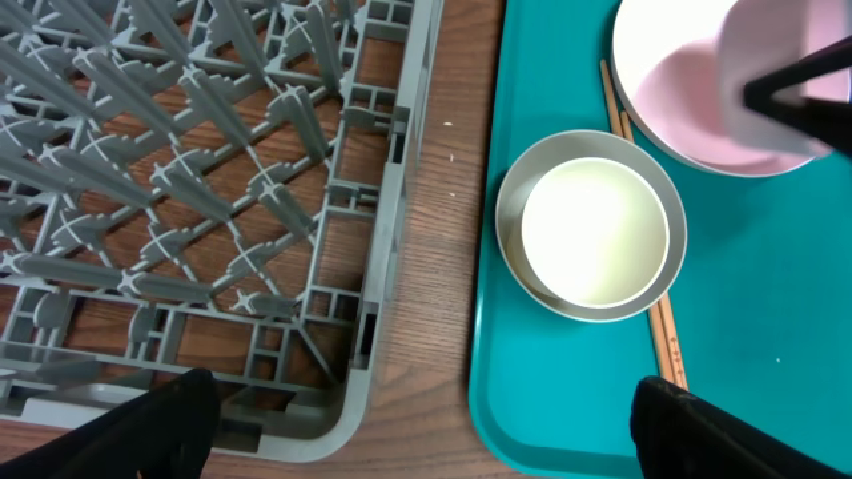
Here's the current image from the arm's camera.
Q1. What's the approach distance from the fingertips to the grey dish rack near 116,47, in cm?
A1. Roughly 25 centimetres

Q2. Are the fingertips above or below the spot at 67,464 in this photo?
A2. Above

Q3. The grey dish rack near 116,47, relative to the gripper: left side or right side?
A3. Left

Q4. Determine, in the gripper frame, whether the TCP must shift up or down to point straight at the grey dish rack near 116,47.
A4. Up

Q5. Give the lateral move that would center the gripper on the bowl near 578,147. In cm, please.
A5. Right by 10 centimetres

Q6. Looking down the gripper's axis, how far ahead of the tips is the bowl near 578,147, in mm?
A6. Roughly 204 millimetres

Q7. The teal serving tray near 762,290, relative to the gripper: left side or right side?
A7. Right

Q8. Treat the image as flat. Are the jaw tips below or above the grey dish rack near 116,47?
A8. Below

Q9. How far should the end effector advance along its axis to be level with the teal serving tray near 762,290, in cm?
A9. Roughly 20 centimetres

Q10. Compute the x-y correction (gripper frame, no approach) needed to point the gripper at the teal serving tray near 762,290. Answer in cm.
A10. Right by 25 centimetres / down by 10 centimetres

